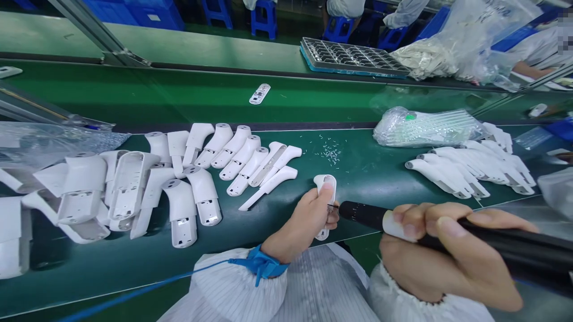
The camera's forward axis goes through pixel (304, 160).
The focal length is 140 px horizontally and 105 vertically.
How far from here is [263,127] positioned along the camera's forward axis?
37.6 centimetres

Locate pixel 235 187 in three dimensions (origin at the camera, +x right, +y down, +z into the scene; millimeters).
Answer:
(-138, 72, 279)

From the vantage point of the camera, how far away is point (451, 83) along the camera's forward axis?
729mm

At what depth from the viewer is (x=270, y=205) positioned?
0.281 meters

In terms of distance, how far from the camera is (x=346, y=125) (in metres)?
0.435

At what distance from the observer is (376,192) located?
1.103 ft

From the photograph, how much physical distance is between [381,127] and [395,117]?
0.047 m

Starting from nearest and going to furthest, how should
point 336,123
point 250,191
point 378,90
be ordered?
1. point 250,191
2. point 336,123
3. point 378,90

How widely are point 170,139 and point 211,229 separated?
24.2 cm

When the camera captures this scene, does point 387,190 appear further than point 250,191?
Yes

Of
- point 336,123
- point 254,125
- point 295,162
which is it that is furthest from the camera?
point 336,123

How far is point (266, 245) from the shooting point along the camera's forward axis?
0.174 m

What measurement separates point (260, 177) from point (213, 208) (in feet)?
0.356

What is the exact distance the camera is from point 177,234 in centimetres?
22.8

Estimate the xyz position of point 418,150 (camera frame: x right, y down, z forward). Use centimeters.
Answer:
(36.7, -4.1, 44.7)

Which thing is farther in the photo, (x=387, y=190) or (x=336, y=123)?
(x=336, y=123)

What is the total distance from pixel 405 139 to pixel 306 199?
359 mm

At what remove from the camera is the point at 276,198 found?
0.953 feet

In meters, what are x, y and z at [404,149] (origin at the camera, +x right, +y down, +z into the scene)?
(0.314, -0.043, 0.436)

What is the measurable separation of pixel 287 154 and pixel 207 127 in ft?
0.654

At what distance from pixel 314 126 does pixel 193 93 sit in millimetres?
553

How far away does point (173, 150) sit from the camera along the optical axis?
0.271 m
